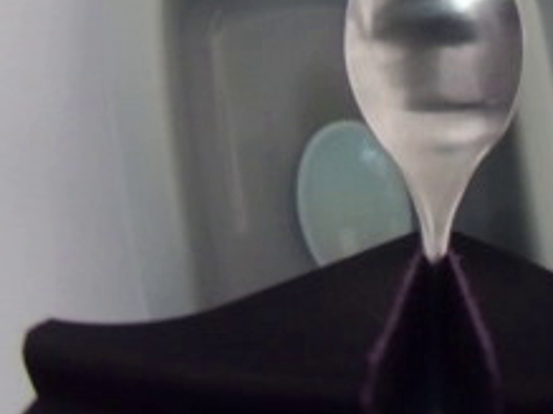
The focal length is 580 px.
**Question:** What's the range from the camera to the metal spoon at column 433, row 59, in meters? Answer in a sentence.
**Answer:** The metal spoon at column 433, row 59 has a depth from the camera of 0.079 meters.

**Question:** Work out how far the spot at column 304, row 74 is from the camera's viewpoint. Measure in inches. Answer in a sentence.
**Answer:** The spot at column 304, row 74 sits 4.9 inches from the camera.

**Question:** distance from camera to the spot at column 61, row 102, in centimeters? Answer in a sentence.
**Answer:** The spot at column 61, row 102 is at a depth of 12.5 centimeters.

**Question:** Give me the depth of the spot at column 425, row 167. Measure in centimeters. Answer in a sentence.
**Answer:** The distance from the camera to the spot at column 425, row 167 is 8.3 centimeters.

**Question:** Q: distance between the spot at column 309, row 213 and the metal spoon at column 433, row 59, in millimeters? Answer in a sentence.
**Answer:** As the crow flies, the spot at column 309, row 213 to the metal spoon at column 433, row 59 is 49 millimeters.

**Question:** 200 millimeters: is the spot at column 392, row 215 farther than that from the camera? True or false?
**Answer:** False

